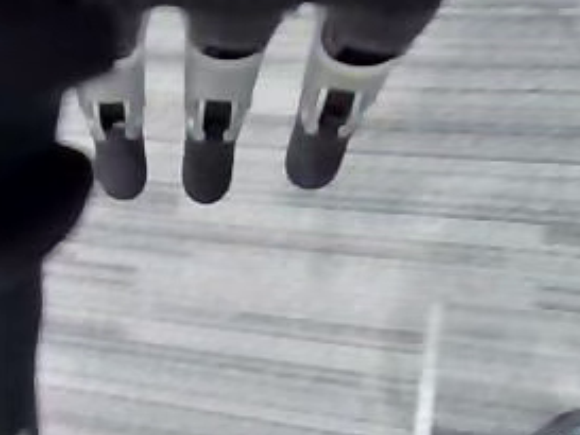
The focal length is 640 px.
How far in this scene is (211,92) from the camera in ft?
0.491

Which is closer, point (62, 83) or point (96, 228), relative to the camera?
point (62, 83)

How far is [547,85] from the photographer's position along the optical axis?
23.41 inches

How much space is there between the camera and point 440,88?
0.604 metres

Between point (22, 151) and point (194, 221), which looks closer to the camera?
point (22, 151)

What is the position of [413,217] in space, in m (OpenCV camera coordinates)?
(0.105, 0.001, 0.582)

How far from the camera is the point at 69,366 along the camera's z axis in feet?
1.901

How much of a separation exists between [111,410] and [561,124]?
0.468 meters

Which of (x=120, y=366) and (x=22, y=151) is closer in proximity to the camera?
(x=22, y=151)

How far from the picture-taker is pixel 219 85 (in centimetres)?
14.7

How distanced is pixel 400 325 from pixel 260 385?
5.19 inches

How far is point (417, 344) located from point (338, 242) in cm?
11.0

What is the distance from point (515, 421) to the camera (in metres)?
0.539

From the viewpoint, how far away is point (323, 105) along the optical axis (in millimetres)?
154

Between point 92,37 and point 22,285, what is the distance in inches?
0.94

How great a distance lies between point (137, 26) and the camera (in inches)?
2.68

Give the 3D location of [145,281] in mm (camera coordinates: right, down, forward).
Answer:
(-136, 60, 589)

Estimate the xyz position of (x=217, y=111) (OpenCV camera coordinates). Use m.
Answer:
(-0.018, -0.026, 0.158)

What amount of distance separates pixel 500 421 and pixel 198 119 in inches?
18.38

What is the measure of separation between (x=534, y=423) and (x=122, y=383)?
1.154 feet

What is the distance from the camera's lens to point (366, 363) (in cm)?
55.8
